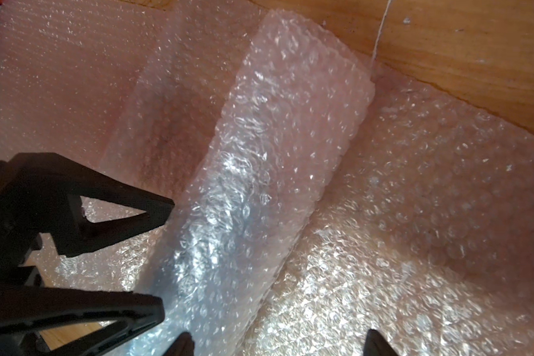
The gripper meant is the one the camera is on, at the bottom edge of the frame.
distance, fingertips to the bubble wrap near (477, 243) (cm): 12.0
